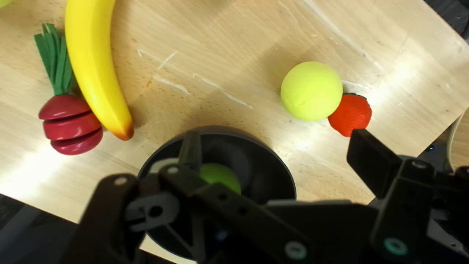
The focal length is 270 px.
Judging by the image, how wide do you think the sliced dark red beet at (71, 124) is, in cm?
2.1
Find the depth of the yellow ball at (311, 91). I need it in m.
0.255
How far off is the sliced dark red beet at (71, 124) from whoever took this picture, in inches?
10.5
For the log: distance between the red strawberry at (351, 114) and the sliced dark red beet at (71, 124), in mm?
284
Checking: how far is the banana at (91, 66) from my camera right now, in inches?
9.9
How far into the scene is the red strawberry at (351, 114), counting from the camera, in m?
0.283
